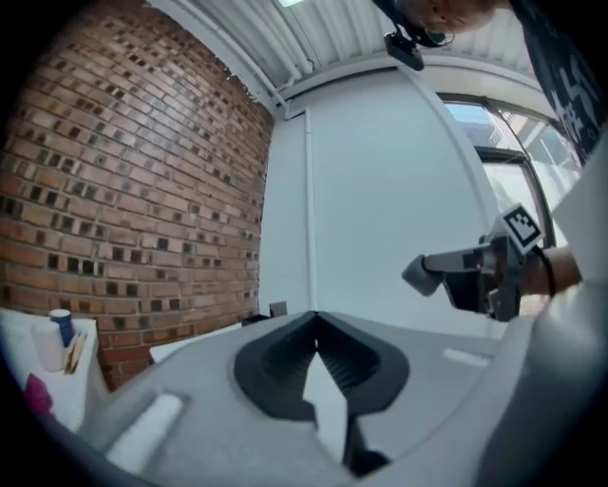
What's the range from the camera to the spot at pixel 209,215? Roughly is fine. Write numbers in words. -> five hundred ninety-four millimetres
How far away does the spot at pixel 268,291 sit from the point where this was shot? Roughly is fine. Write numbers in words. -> eight hundred three millimetres
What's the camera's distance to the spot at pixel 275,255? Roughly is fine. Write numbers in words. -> eight hundred twenty-five millimetres
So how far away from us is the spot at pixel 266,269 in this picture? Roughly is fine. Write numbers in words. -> eight hundred thirty-six millimetres
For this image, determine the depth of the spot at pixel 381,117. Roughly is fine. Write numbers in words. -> six hundred seventy-four millimetres
